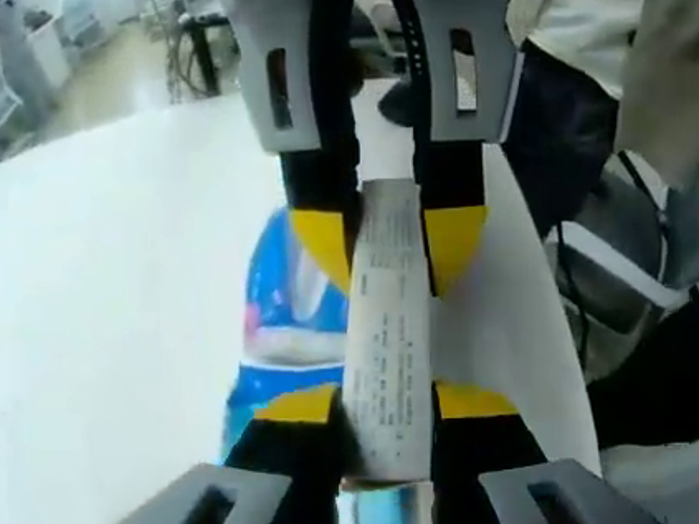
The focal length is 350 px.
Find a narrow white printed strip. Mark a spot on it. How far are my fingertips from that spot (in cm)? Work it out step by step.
Where the fingertips would meet: pixel (379, 364), depth ≈ 12.4 cm
Narrow white printed strip: pixel (385, 349), depth ≈ 11.0 cm
Forward = object depth − fingertip depth = 11.0 − 12.4 = -1.4 cm
Right of the fingertips ≈ 0.3 cm
Down from the fingertips ≈ -1.1 cm
Total distance = √(forward² + right² + down²) = √((-1.4)² + 0.3² + (-1.1)²) = 1.8 cm
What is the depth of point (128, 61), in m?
2.206
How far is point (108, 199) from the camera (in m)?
0.328
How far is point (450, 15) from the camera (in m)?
0.079
